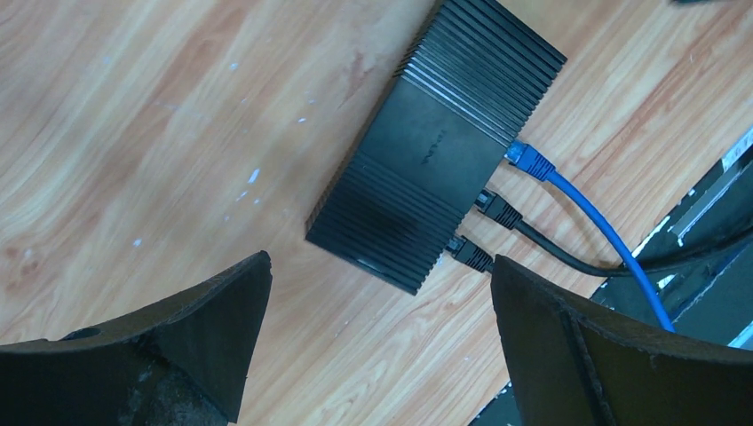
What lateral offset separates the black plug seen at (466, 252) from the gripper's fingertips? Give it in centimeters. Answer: From here, 4.7 cm right.
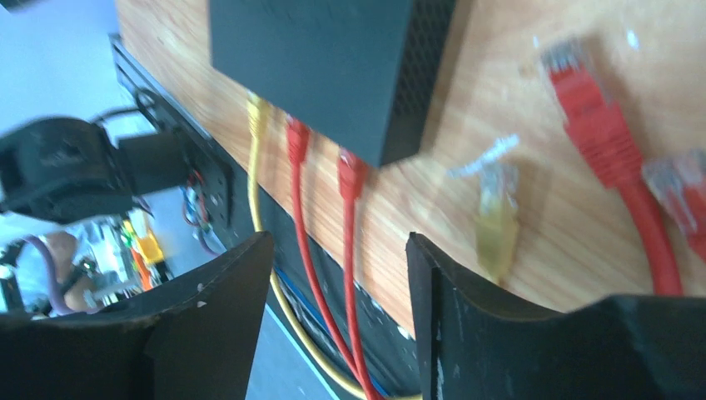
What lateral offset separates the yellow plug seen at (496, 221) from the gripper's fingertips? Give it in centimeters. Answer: From here, 6.2 cm right.
